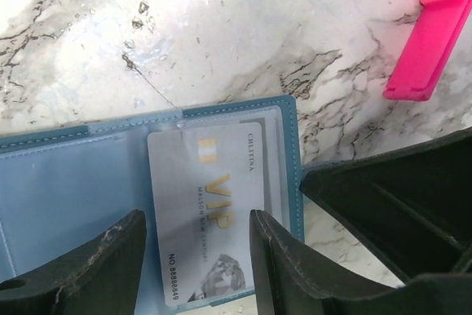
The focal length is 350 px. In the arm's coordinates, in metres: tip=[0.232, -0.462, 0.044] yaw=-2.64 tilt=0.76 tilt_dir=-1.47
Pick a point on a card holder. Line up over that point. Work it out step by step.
Card holder: pixel (33, 189)
Going straight down, the gripper lands at: (188, 207)
Gap right in the image ≈ -0.064 m
Gap up in the image ≈ 0.014 m
Image right, in the arm's axes = (cos(yaw), sin(yaw)) = (cos(-2.64), sin(-2.64)) = (-0.877, -0.481)
Image up, in the arm's axes = (-sin(yaw), cos(yaw)) = (0.481, -0.877)
Move = gap right × image right + gap up × image up = -0.064 × (-0.877, -0.481) + 0.014 × (0.481, -0.877) = (0.063, 0.019) m
Goal = tip + move = (0.232, -0.462) + (0.063, 0.019) = (0.295, -0.443) m
Length of the move = √(0.063² + 0.019²) = 0.066 m
Already lined up (within 0.02 m)? 0.066 ≥ 0.02, so no
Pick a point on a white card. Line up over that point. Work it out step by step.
White card: pixel (206, 160)
Going straight down, the gripper lands at: (188, 207)
Gap right in the image ≈ 0.009 m
Gap up in the image ≈ 0.021 m
Image right, in the arm's axes = (cos(yaw), sin(yaw)) = (cos(-2.64), sin(-2.64)) = (-0.877, -0.481)
Image up, in the arm's axes = (-sin(yaw), cos(yaw)) = (0.481, -0.877)
Move = gap right × image right + gap up × image up = 0.009 × (-0.877, -0.481) + 0.021 × (0.481, -0.877) = (0.002, -0.023) m
Goal = tip + move = (0.232, -0.462) + (0.002, -0.023) = (0.234, -0.485) m
Length of the move = √(0.002² + (-0.023)²) = 0.023 m
Already lined up (within 0.02 m)? 0.023 ≥ 0.02, so no
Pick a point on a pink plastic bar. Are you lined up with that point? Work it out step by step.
Pink plastic bar: pixel (437, 38)
Going straight down, the gripper lands at: (188, 207)
Gap right in the image ≈ 0.135 m
Gap up in the image ≈ 0.081 m
Image right, in the arm's axes = (cos(yaw), sin(yaw)) = (cos(-2.64), sin(-2.64)) = (-0.877, -0.481)
Image up, in the arm's axes = (-sin(yaw), cos(yaw)) = (0.481, -0.877)
Move = gap right × image right + gap up × image up = 0.135 × (-0.877, -0.481) + 0.081 × (0.481, -0.877) = (-0.079, -0.136) m
Goal = tip + move = (0.232, -0.462) + (-0.079, -0.136) = (0.153, -0.598) m
Length of the move = √((-0.079)² + (-0.136)²) = 0.157 m
Lined up (within 0.02 m)? 0.157 ≥ 0.02, so no
